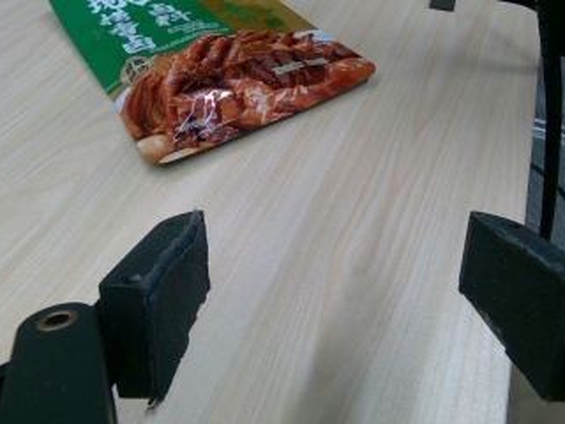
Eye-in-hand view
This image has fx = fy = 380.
Checking: how far is the spot at [225, 66] from my camera right now?
Answer:
about 253 millimeters
Could you check if the spot at [498, 384] is closer to the camera than 300 millimeters? True or false?
Answer:
true
Would you say the spot at [488, 318] is behind the spot at [315, 292], depth-wise, from the camera's view? True or false?
Answer:
false
Which is more close to camera, the spot at [392, 193] or the spot at [498, 334]?
Answer:
the spot at [498, 334]
How far does the camera sit from the spot at [221, 113]?
Answer:
about 233 millimeters
